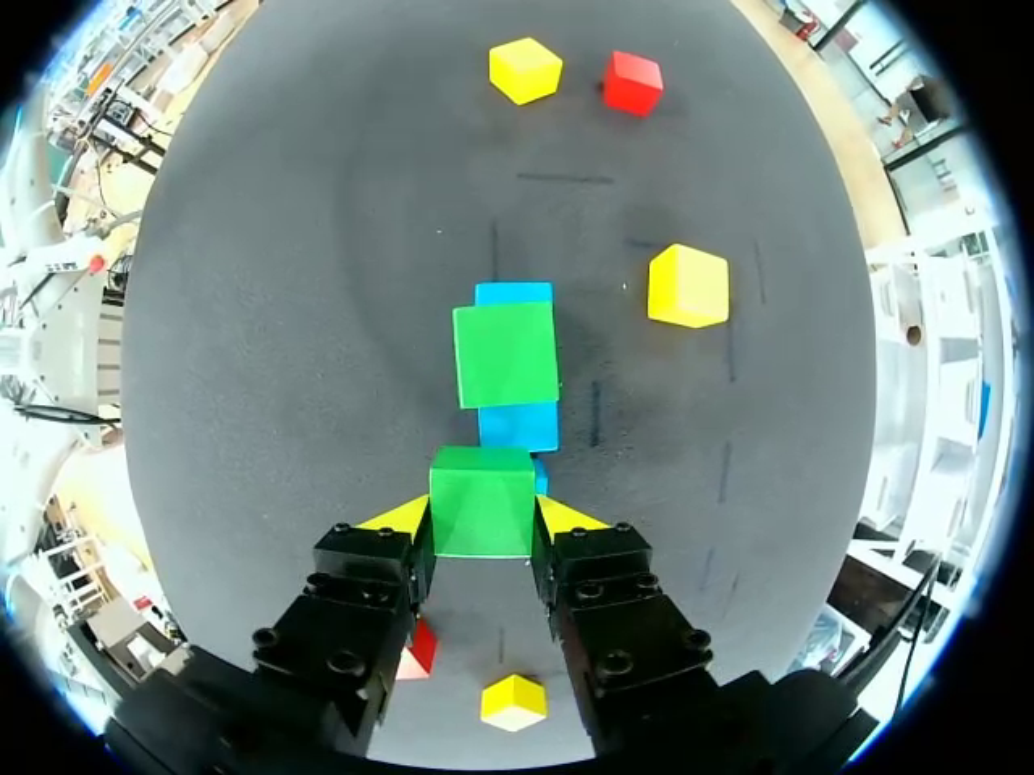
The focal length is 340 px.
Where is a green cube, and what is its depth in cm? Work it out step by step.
Pixel: (504, 343)
Opposite edges: (502, 304), (509, 404)
Apparent size = √((509 − 502)² + (404 − 304)²) = 100 px
True size ≈ 2.9 cm
Distance = focal length × true size / apparent size = 340 × 2.9 / 100 = 9.9 cm
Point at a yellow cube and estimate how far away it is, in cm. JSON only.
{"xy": [687, 278], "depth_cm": 12.6}
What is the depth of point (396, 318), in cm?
15.8
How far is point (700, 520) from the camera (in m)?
0.16
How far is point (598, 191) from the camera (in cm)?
15.6
